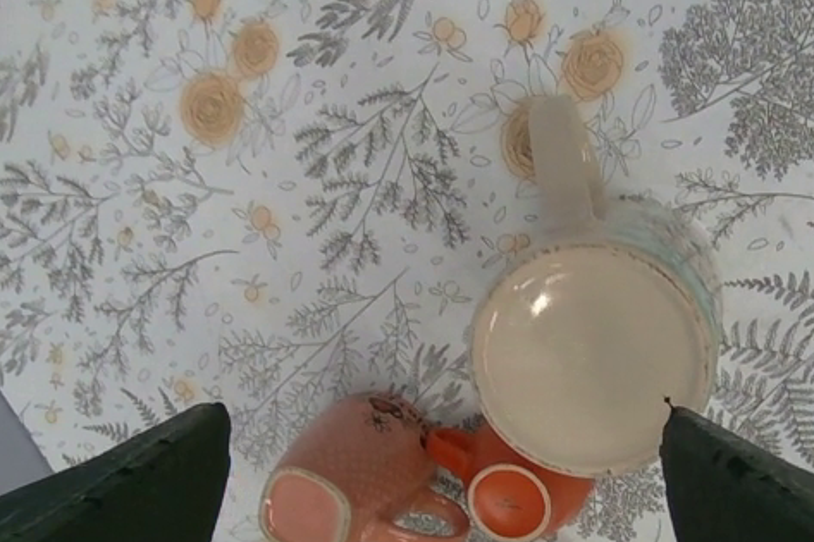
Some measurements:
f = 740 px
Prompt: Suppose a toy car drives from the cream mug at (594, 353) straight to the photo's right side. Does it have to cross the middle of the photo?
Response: No.

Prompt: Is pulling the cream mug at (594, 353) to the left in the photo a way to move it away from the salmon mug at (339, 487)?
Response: No.

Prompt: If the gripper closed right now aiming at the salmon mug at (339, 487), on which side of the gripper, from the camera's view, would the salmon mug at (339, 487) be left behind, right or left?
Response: Left.

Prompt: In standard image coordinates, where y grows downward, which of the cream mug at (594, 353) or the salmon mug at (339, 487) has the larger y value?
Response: The salmon mug.

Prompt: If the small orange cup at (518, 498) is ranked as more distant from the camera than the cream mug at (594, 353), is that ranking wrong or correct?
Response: Correct.

